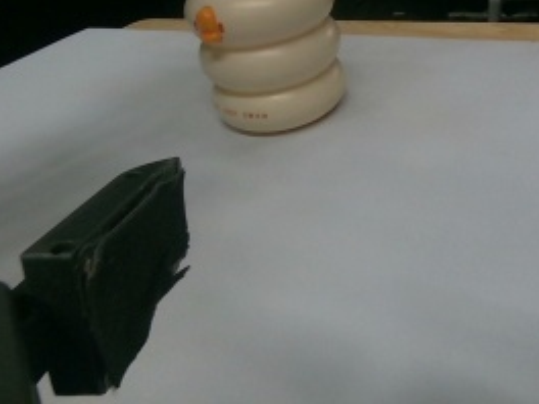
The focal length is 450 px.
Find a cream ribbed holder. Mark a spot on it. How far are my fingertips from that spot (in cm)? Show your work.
Where the fingertips would meet: at (361, 184), depth ≈ 11.2 cm
Cream ribbed holder: at (264, 29), depth ≈ 27.1 cm
Ahead = object depth - fingertip depth = 27.1 - 11.2 = 15.9 cm
Right of the fingertips ≈ -4.6 cm
Down from the fingertips ≈ -8.5 cm
Distance = √(ahead² + right² + down²) = √(15.9² + (-4.6)² + (-8.5)²) = 18.6 cm
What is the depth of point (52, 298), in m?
0.062
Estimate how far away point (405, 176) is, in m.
0.256
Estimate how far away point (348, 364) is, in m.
0.170
